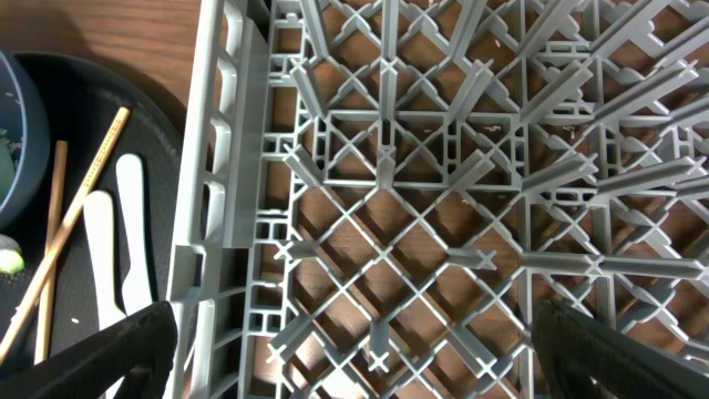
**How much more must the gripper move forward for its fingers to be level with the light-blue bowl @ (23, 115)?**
7.3 in from the fingertips.

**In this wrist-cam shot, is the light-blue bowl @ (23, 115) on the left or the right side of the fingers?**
The light-blue bowl @ (23, 115)? left.

